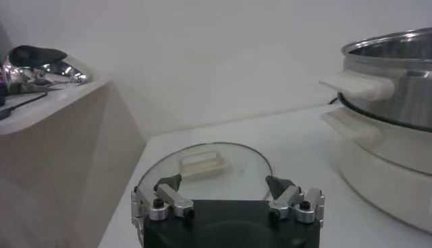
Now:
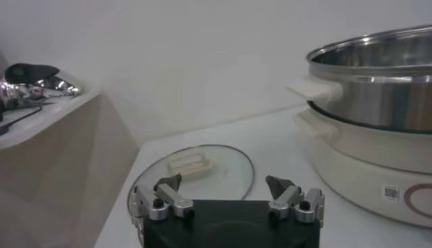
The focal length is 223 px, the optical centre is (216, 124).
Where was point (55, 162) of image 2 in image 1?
[58, 152]
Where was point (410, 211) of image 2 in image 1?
out of view
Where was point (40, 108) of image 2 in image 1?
[45, 94]
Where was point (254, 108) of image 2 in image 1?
[269, 106]
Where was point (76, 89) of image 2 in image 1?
[84, 76]
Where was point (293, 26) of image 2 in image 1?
[317, 21]
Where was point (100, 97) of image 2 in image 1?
[109, 86]
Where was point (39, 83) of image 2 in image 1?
[45, 67]
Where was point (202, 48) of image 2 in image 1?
[218, 40]
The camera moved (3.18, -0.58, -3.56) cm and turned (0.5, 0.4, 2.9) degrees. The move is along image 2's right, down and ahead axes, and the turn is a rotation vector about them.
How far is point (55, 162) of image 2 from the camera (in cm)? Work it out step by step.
In image 1: (58, 152)
Lens distortion: small
With the camera's turn undone = (58, 152) rotated by (-0.5, -0.4, -2.9) degrees = (57, 162)
Parallax in x = 57 - 55 = 2 px, too small to triangulate
Estimated depth ~ 73.2 cm
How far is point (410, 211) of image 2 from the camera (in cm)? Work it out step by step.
In image 1: out of view, so can't triangulate
Estimated depth ~ 28.2 cm
